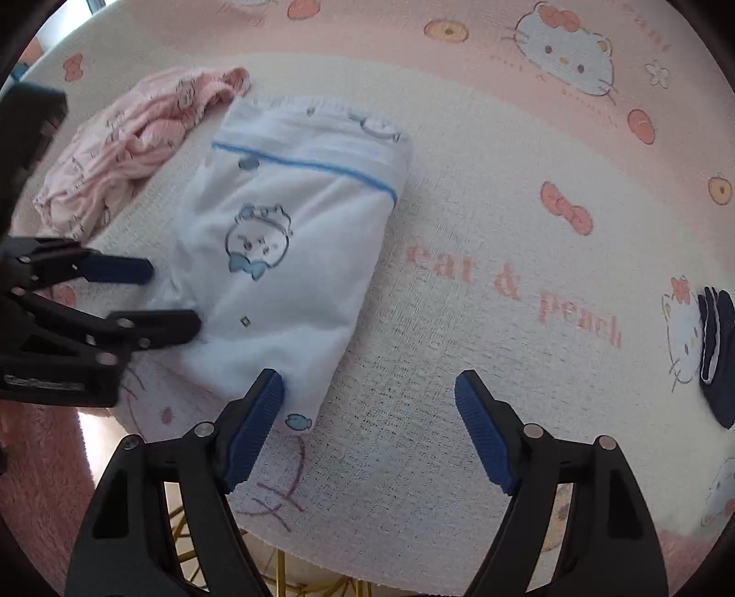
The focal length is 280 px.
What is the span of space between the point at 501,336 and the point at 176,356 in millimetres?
191

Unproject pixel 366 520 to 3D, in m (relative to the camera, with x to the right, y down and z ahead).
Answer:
(0.001, 0.122, 0.124)

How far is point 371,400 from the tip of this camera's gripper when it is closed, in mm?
24

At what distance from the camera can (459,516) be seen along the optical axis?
122 millimetres

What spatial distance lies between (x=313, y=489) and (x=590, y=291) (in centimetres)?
23.3

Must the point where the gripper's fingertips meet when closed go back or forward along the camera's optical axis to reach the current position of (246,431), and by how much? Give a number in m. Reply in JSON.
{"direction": "back", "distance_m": 0.057}

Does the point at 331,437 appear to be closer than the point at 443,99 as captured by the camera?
Yes

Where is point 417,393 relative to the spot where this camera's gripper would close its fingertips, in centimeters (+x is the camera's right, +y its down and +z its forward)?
(2.8, 1.2, 1.8)

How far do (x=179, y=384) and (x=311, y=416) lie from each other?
93mm

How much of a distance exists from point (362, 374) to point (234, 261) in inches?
3.61

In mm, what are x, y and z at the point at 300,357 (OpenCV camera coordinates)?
(-29, 25, 128)

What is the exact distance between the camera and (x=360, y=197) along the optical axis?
13.8cm

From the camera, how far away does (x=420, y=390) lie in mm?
148

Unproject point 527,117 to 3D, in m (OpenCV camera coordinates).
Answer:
(0.186, -0.212, 0.229)

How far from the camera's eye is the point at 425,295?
0.543 feet

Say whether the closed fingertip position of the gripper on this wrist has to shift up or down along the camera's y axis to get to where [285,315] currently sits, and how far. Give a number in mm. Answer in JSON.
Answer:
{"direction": "up", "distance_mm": 31}

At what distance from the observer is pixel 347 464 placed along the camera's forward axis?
13.6 centimetres

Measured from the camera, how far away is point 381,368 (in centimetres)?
15.2

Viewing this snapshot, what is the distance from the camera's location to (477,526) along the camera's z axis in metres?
0.119

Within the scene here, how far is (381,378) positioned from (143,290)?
7.22 inches

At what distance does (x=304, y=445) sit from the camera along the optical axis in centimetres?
13.9

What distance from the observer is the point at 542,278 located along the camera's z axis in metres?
0.167

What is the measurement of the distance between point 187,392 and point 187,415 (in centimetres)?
1.4

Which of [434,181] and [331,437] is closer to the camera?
[331,437]

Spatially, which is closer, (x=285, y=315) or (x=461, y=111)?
(x=285, y=315)
